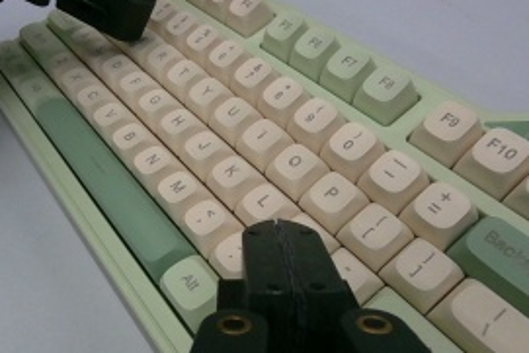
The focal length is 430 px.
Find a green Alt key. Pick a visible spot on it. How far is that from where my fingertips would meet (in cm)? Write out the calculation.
Where the fingertips would meet: at (272, 252), depth ~ 11.2 cm
Green Alt key: at (188, 283), depth ~ 13.9 cm
Ahead = object depth - fingertip depth = 13.9 - 11.2 = 2.7 cm
Right of the fingertips ~ -2.5 cm
Down from the fingertips ~ 1.2 cm
Total distance = sqrt(ahead**2 + right**2 + down**2) = sqrt(2.7**2 + (-2.5)**2 + 1.2**2) = 3.9 cm
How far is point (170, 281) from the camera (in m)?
0.141
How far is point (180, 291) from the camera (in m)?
0.138
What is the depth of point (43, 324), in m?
0.172
